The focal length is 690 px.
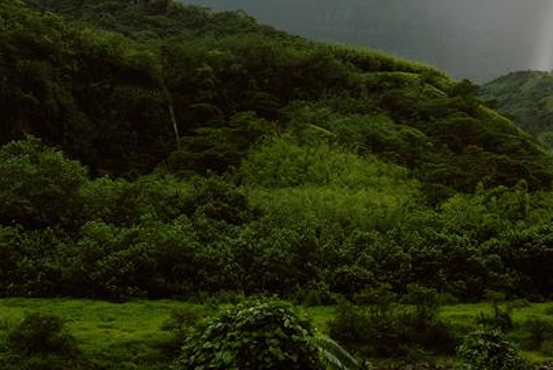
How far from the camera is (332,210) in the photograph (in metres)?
26.6

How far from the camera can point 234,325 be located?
901 centimetres

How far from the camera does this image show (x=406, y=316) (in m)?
18.3

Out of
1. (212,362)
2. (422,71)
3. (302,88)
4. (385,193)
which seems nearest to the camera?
(212,362)

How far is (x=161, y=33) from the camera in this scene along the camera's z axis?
63302 mm

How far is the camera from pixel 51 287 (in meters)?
19.9

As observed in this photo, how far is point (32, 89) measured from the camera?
3909cm

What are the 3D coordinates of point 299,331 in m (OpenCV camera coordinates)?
(0.28, 1.85, 9.10)

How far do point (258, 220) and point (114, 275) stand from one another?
6.11 metres

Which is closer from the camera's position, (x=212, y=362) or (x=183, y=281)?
(x=212, y=362)

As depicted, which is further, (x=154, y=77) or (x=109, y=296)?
(x=154, y=77)

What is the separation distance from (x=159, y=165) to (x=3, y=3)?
766 inches

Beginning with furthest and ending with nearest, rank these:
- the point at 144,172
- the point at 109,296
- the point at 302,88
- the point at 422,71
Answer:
the point at 422,71
the point at 302,88
the point at 144,172
the point at 109,296

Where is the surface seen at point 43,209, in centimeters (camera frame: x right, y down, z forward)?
(-787, 83, 2285)

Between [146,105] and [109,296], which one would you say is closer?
[109,296]

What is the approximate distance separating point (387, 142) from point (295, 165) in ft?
25.7

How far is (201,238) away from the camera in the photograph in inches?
889

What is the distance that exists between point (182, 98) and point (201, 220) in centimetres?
2535

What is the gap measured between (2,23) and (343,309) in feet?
102

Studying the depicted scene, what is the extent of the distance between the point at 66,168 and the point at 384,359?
1305cm

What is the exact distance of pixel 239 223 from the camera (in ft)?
81.3

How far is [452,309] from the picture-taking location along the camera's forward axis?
20.4 m

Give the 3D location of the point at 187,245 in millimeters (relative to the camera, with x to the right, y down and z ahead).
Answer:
(-2719, 1801, 21048)
